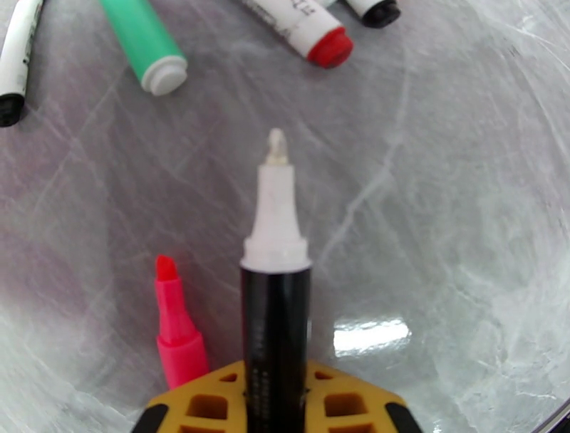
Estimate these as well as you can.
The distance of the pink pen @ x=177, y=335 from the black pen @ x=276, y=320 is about 43 millimeters.
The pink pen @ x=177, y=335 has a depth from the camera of 82 millimeters.
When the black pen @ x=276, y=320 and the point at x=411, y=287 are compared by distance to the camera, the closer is the black pen @ x=276, y=320.
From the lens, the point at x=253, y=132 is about 88 millimeters away.
